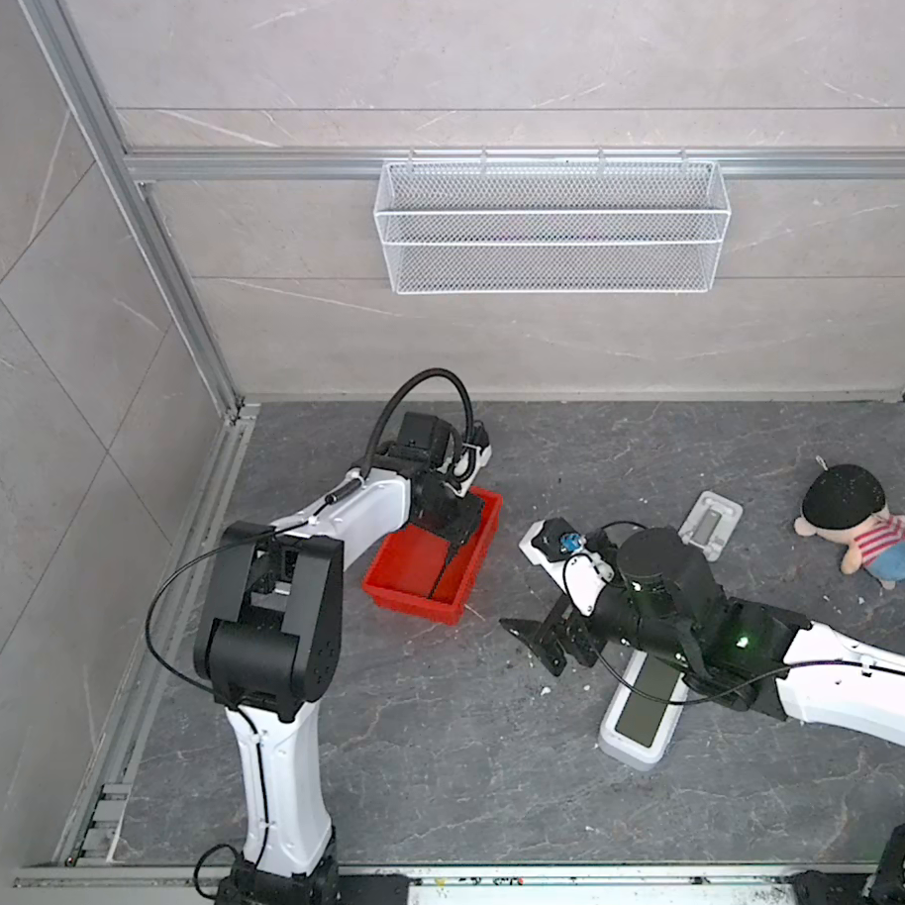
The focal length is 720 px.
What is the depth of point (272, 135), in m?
0.923
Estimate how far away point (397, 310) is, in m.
1.142
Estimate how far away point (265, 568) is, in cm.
58.4
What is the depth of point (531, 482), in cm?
112.1
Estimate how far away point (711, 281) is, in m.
0.959
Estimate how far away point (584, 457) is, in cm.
116.1
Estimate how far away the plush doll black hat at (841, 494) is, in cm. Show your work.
Opposite edges: (802, 507), (880, 481)
Physical size ≈ 11.0 cm
Apparent size = sqrt((880 - 802)^2 + (507 - 481)^2) = 82 px
Distance = focal length * physical size / apparent size = 720 * 11.0 / 82 = 96.6 cm
